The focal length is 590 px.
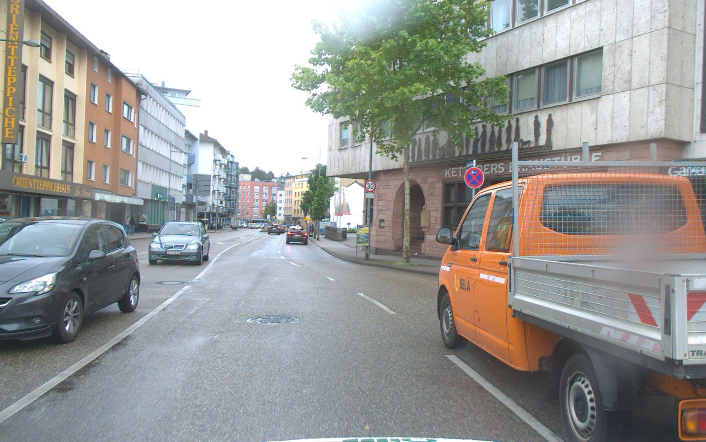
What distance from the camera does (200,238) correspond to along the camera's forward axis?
20.9m

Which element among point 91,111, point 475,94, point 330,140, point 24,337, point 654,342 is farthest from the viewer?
point 91,111

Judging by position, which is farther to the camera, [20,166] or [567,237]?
[20,166]

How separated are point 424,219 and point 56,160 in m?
24.3

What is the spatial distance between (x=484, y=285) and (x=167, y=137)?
6866cm

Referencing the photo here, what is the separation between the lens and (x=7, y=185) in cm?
2994

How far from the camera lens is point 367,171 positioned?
34.5 m

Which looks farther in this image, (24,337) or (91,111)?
(91,111)

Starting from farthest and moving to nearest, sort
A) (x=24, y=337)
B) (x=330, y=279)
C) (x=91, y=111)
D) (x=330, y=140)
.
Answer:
(x=91, y=111), (x=330, y=140), (x=330, y=279), (x=24, y=337)

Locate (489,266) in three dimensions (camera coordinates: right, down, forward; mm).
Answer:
(1288, 457, 5862)

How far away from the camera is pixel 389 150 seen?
86.7 ft

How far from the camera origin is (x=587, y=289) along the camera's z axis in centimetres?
381

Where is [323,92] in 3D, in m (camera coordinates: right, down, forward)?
(-1.45, -4.88, 24.28)

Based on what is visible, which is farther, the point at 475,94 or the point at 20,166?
the point at 20,166

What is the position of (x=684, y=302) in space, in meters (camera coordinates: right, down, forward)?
(1.52, 0.38, 2.77)

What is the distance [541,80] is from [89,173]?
35.6m

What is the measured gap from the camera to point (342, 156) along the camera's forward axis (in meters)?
37.2

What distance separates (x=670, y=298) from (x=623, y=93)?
18.2 metres

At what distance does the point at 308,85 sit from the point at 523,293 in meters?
19.7

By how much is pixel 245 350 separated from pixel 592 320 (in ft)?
14.7

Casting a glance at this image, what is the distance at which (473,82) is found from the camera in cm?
2131

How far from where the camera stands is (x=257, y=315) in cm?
944

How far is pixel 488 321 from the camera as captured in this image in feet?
19.3
